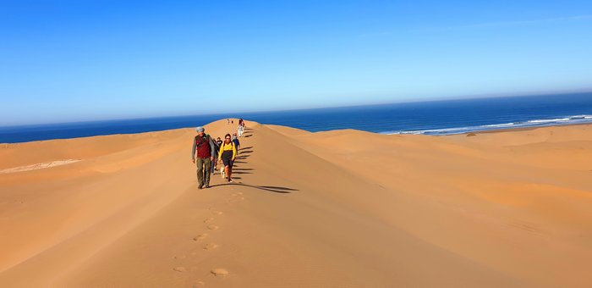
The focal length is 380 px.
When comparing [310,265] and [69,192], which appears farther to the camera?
[69,192]

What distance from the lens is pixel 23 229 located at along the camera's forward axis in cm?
1181

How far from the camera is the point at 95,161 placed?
2553cm

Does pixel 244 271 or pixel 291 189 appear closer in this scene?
pixel 244 271

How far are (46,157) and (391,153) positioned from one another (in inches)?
1185

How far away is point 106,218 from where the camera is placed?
10.3 m

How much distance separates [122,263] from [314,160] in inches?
583

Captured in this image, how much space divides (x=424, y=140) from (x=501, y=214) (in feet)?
71.2

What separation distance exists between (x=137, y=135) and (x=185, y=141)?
21.7 meters

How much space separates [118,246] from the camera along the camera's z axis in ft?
18.1

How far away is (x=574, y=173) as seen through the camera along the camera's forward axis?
842 inches

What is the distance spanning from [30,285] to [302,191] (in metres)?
7.83

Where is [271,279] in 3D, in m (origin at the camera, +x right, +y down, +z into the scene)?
(-0.28, 1.59, 4.43)

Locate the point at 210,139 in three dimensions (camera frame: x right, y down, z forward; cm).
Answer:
(-214, -12, 936)

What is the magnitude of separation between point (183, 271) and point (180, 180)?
9046 mm

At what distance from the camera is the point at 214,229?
5.91 metres

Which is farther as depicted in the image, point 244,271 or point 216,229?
point 216,229

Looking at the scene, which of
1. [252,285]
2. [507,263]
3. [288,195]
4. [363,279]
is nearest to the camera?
[252,285]

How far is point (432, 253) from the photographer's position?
8031 millimetres

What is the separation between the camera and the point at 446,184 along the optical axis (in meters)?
18.4

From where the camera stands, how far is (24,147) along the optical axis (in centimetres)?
3556

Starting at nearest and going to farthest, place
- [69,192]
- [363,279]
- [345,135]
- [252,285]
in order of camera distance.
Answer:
[252,285] → [363,279] → [69,192] → [345,135]

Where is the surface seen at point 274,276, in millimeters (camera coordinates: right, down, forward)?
(-258, 1584, 4492)
